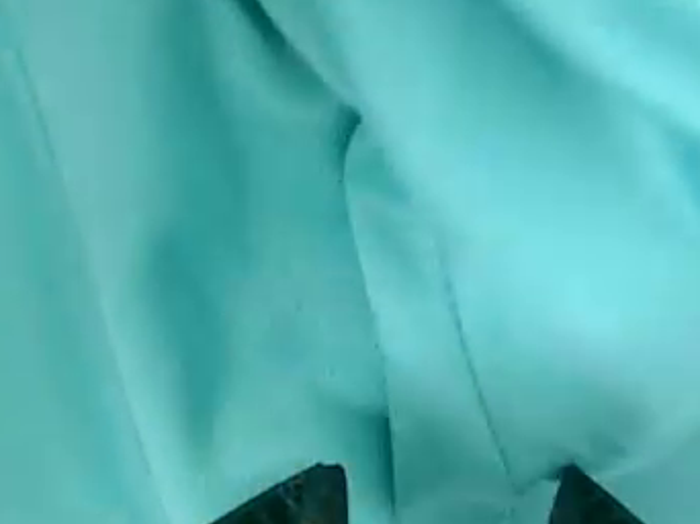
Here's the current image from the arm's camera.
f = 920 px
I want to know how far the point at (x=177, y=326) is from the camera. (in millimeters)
roughly 127 mm
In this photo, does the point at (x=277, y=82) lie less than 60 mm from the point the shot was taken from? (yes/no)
no
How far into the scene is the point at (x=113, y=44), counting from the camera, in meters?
roughly 0.114 m
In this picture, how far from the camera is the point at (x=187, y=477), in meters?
roughly 0.133 m
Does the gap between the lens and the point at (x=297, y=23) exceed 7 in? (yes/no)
no
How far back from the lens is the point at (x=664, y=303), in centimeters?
roughly 11.6 cm
